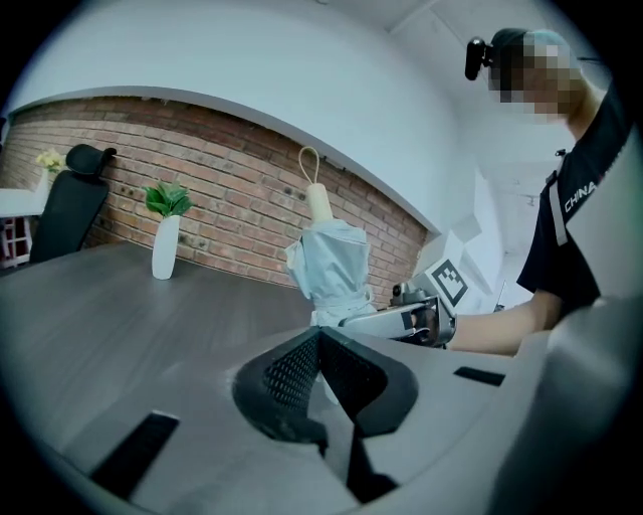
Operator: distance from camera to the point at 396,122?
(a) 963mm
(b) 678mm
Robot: b
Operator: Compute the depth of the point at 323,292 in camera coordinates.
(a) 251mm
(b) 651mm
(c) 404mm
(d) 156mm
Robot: d
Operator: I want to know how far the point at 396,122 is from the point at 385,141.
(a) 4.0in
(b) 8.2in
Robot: b
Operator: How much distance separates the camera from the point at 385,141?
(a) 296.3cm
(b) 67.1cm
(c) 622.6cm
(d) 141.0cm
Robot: b
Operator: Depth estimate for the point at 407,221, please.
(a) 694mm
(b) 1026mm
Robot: b
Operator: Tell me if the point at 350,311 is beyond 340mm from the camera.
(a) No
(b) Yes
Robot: a
